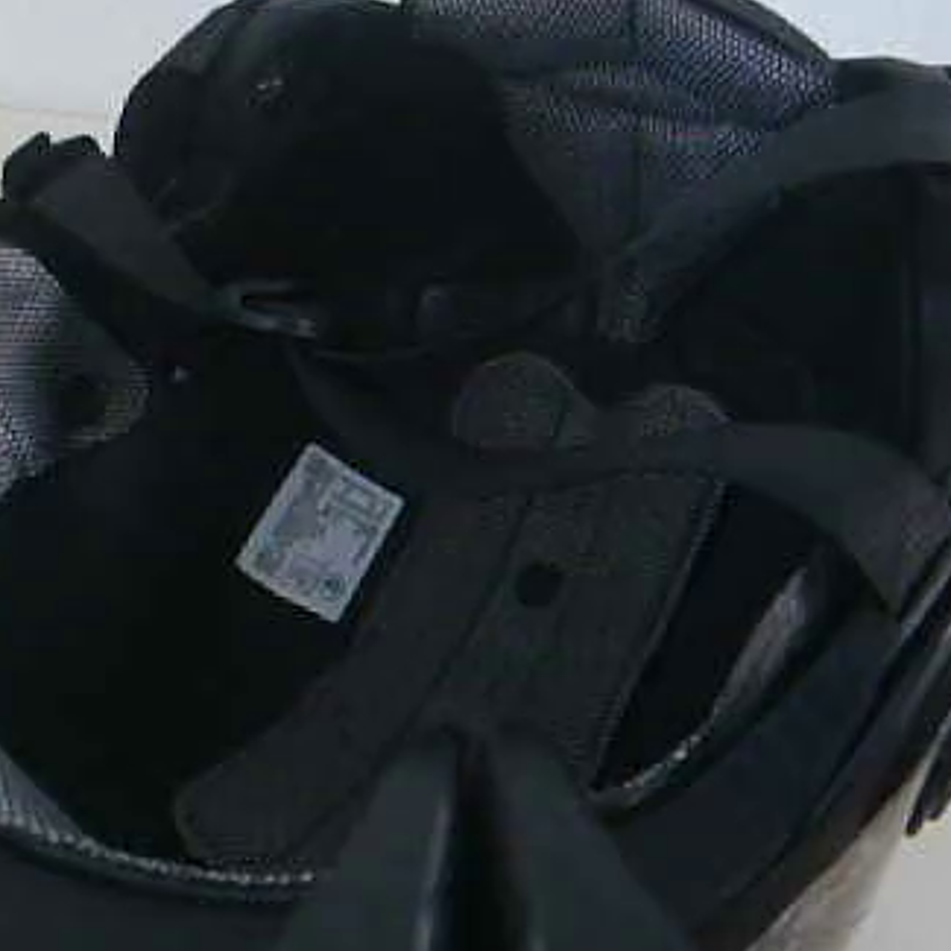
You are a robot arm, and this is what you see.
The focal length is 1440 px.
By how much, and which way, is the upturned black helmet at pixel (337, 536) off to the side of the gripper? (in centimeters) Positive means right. -3.3
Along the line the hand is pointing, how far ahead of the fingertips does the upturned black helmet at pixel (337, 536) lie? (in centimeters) 24.6
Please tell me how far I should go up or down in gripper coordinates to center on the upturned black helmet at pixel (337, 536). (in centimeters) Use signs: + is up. -8.3
